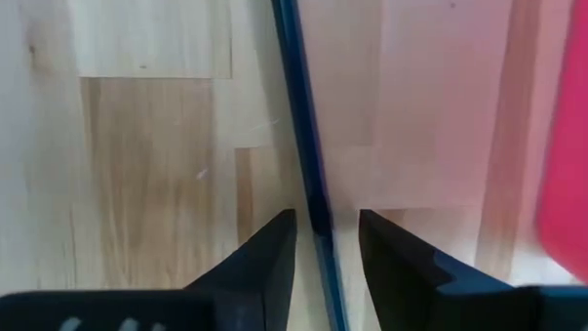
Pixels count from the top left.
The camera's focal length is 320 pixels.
<question>does the spot at pixel (433, 198) exceed 6 inches in distance from the camera
True or false?</question>
<answer>False.</answer>
<question>the spot at pixel (302, 154) vs the spot at pixel (546, 267), which is further away</question>
<answer>The spot at pixel (546, 267).</answer>
<question>How far does the camera sit from the spot at pixel (28, 149)? (Unit: inches)</question>
<answer>3.6 inches.</answer>
<question>how far is the spot at pixel (427, 31) from the spot at pixel (546, 267) in real life
(Unit: inches)</question>
<answer>4.1 inches.</answer>
<question>distance from camera to the spot at pixel (416, 193)? (Unit: inches)</question>
<answer>4.3 inches.</answer>
<question>I'd like the distance from the camera to the spot at pixel (427, 31). (Unit: inches)</question>
<answer>3.8 inches.</answer>
<question>Looking at this photo, what's the depth of the spot at pixel (63, 234)? (Unit: inches)</question>
<answer>3.9 inches.</answer>
